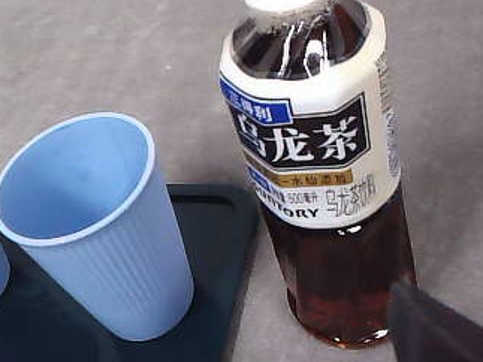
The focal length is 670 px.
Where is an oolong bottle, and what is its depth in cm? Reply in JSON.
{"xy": [317, 138], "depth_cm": 23.2}
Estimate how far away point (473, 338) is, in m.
0.10
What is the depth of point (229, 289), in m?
0.37
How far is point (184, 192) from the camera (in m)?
0.43
